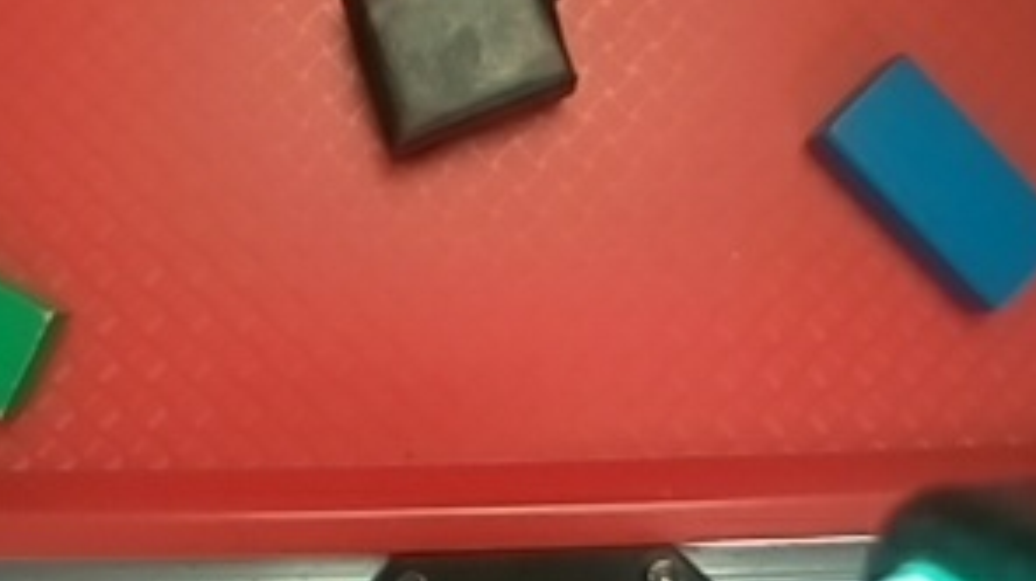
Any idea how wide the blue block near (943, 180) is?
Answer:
1.3 inches
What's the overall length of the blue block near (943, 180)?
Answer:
2.4 inches
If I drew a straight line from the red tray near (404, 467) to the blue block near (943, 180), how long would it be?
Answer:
5.7 inches
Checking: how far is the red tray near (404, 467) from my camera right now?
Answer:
10.8 inches
